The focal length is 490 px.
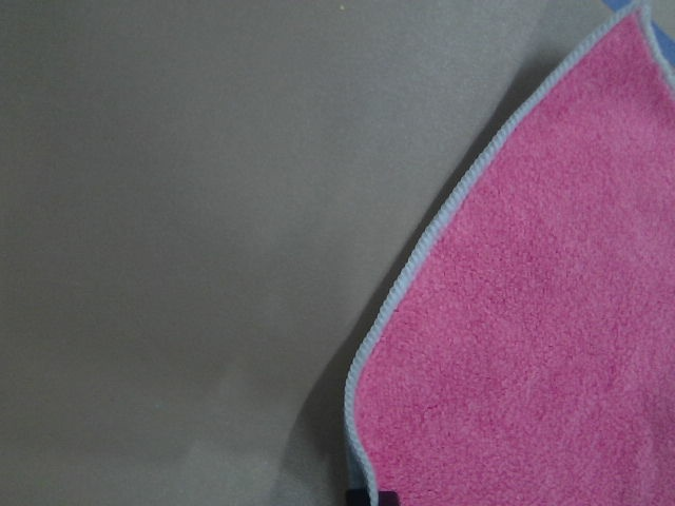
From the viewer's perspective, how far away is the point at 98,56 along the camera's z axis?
0.148 metres

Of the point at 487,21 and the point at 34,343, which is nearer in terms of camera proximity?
the point at 34,343

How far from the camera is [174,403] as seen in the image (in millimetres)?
159

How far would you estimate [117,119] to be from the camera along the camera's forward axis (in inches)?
5.91

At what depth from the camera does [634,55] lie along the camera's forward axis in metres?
0.205

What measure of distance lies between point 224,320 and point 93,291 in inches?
1.61

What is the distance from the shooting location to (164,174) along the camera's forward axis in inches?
6.11

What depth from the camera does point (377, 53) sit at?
17.7 centimetres

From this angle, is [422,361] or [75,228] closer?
[75,228]

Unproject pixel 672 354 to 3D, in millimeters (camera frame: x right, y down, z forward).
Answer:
(157, 47, 228)

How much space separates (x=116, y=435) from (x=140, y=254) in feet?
0.189

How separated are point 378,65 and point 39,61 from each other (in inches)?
4.27

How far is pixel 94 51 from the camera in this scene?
14.7cm

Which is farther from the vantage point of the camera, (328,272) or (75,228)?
(328,272)

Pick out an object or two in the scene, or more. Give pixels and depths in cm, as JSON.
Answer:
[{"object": "towel", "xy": [527, 349], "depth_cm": 20.1}]

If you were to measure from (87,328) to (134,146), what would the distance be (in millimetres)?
58

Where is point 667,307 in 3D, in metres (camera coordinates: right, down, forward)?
(0.152, 0.024, 0.225)

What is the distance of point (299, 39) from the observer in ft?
0.550
